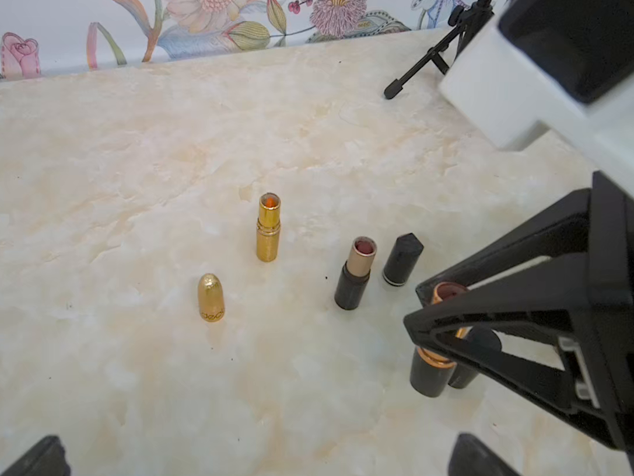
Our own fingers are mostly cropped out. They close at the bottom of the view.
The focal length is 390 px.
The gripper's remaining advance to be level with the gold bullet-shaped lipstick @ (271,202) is 209 mm.
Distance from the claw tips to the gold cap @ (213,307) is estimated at 189 mm.
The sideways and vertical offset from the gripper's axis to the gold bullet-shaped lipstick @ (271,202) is 8 mm to the right and 24 mm down.
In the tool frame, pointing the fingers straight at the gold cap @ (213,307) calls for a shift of 34 mm to the left and 82 mm down.
